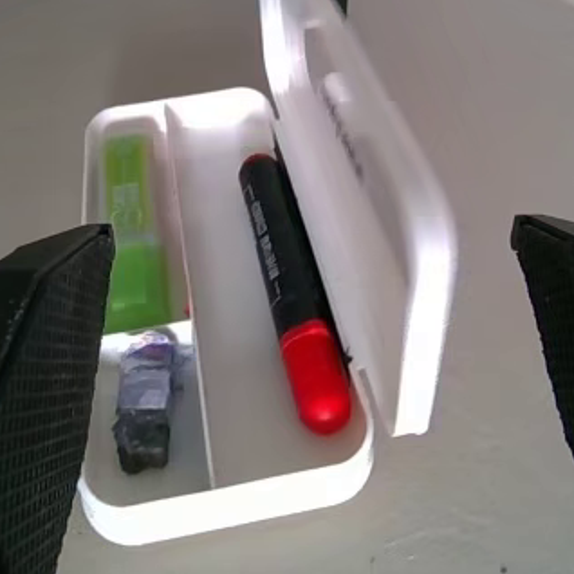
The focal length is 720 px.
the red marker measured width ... 2 cm
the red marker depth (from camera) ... 25 cm
